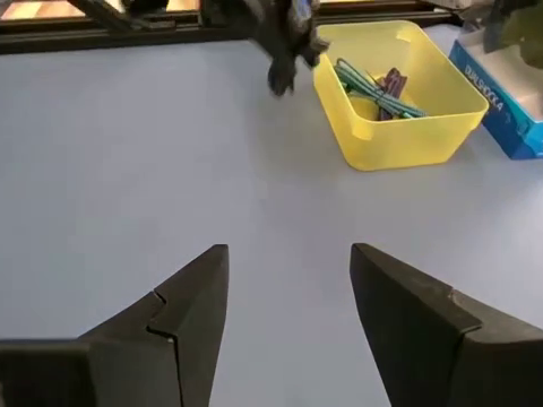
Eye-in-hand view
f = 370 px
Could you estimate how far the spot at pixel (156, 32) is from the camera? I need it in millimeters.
507 millimeters
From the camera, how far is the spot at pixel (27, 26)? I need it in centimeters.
51.9 centimeters
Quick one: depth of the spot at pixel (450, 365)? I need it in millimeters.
63 millimeters
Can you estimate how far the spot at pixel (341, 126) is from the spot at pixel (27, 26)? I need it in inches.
19.2 inches
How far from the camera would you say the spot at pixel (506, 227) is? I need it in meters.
0.318 meters
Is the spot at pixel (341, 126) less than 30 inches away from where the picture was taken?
yes
